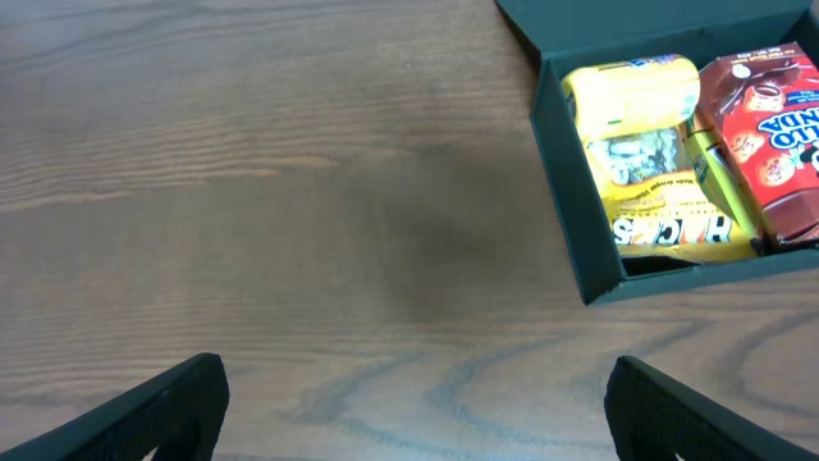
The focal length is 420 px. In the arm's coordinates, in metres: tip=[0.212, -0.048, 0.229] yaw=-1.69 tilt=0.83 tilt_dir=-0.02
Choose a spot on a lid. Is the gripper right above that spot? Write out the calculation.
Lid: at (564, 24)
Going straight down, the gripper lands at: (445, 388)
Error right in the image ≈ 0.110 m
Error up in the image ≈ 0.285 m
Image right, in the arm's axes = (cos(yaw), sin(yaw)) = (cos(-1.69), sin(-1.69)) = (-0.119, -0.993)
Image up, in the arm's axes = (-sin(yaw), cos(yaw)) = (0.993, -0.119)
Move = error right · image right + error up · image up = 0.110 · (-0.119, -0.993) + 0.285 · (0.993, -0.119) = (0.270, -0.143) m
New position = tip + move = (0.212, -0.048) + (0.270, -0.143) = (0.482, -0.191) m
Distance to move = √(0.270² + (-0.143)²) = 0.306 m
Lined up (within 0.02 m)? 0.306 ≥ 0.02, so no
